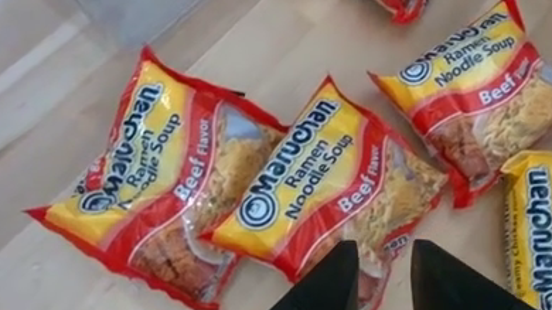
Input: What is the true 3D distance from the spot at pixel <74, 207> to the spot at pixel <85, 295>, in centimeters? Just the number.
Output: 5.9
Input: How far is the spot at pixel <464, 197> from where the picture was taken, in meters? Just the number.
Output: 0.298
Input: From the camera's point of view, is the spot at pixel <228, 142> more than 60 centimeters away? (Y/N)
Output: N.
